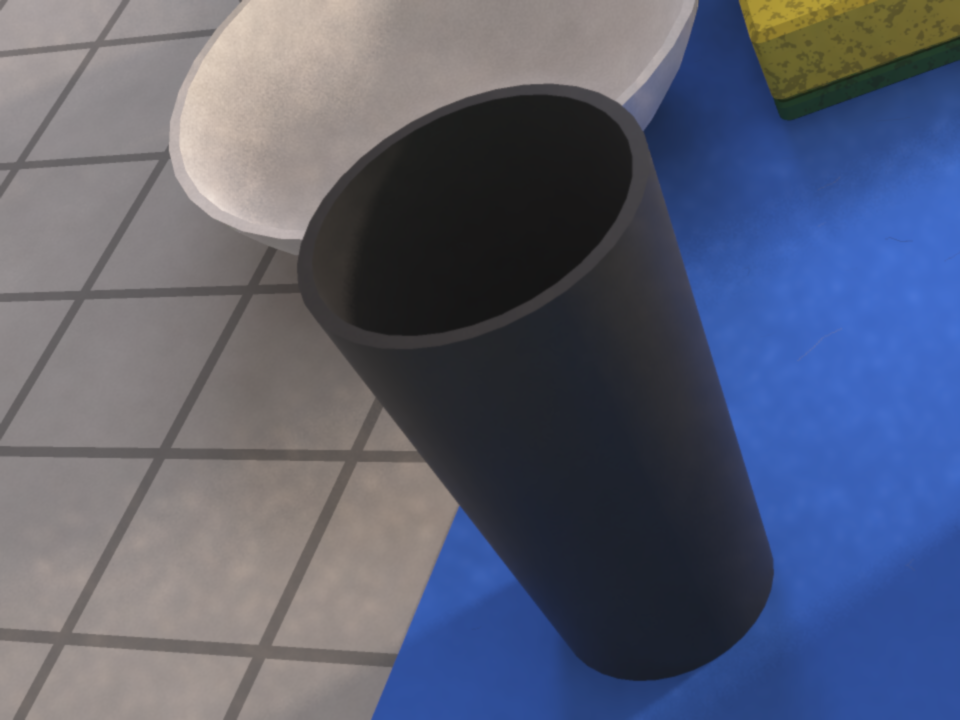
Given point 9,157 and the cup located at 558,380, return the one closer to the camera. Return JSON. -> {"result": "cup located at 558,380"}
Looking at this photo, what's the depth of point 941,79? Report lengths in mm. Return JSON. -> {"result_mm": 538}
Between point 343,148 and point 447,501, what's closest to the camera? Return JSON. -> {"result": "point 447,501"}
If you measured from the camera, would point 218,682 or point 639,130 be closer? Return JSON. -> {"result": "point 639,130"}
